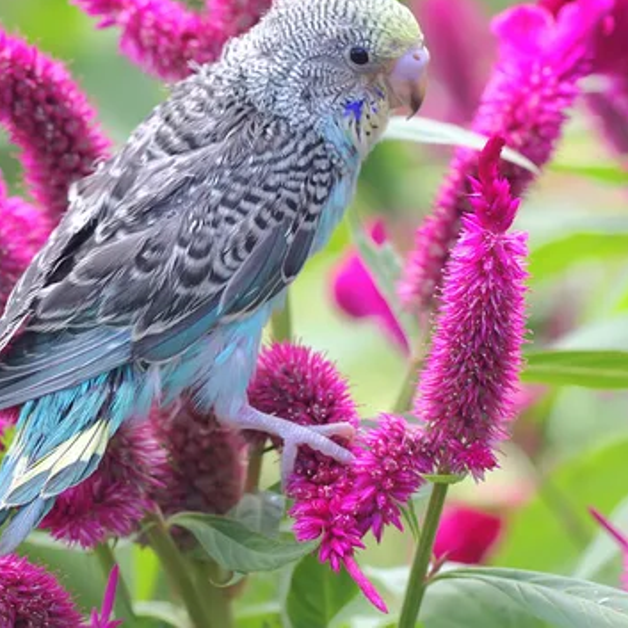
<question>longest dimension the pink celosia flower at (475,330)
No need to be exact. Reply in plain English.</question>
<answer>It's about 7 centimeters long.</answer>
<question>What's the distance from my viewpoint to the pink celosia flower at (475,330)? No need to be exact. Reply in plain English.</question>
<answer>Somewhere near 45 centimeters.</answer>
<question>Say the depth of the budgerigar at (191,249). No need to be exact. Reply in plain English.</question>
<answer>That's 52 centimeters.</answer>
